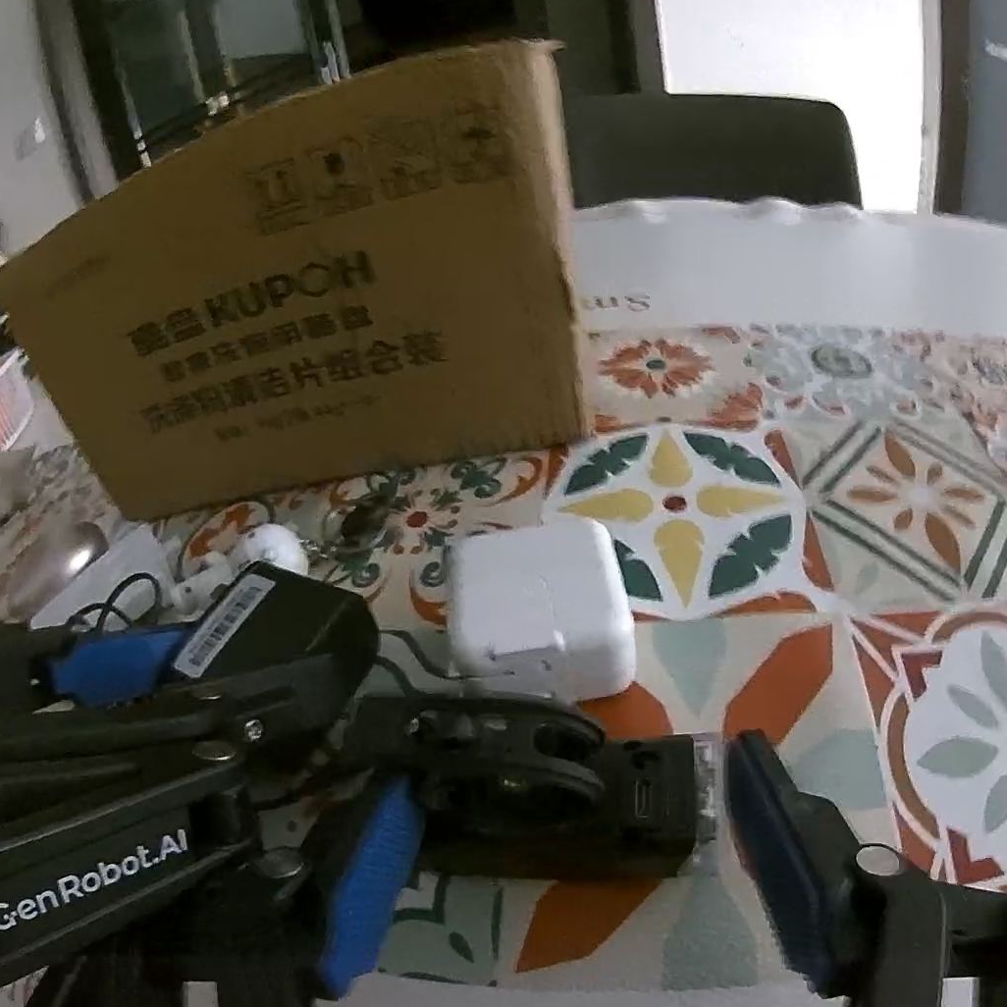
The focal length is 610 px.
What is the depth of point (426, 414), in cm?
21.1
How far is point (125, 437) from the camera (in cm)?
20.0
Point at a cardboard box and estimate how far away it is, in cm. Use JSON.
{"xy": [335, 286], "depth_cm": 16.6}
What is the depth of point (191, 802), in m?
0.069
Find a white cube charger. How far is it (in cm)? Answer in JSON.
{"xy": [537, 600], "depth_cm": 14.3}
